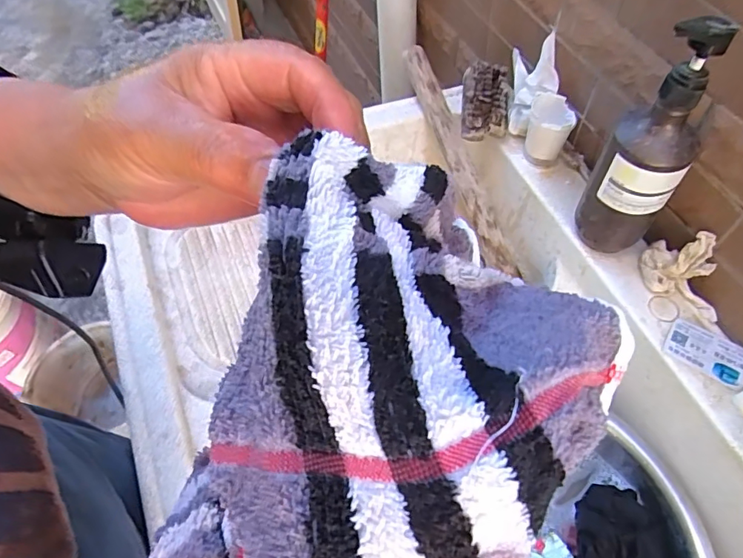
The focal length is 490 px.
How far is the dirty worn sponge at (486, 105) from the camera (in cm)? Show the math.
Opposite edges: (482, 61), (479, 141)
Physical span ~ 11.4 cm
Apparent span = sqrt((482 - 479)**2 + (141 - 61)**2) = 80 px
Distance from the camera = focal length * physical span / apparent span = 490 * 11.4 / 80 = 69.8 cm
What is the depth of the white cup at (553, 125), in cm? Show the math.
Opposite edges: (556, 93), (544, 165)
Physical span ~ 9.7 cm
Apparent span = sqrt((556 - 544)**2 + (165 - 93)**2) = 73 px
Distance from the camera = focal length * physical span / apparent span = 490 * 9.7 / 73 = 65.1 cm
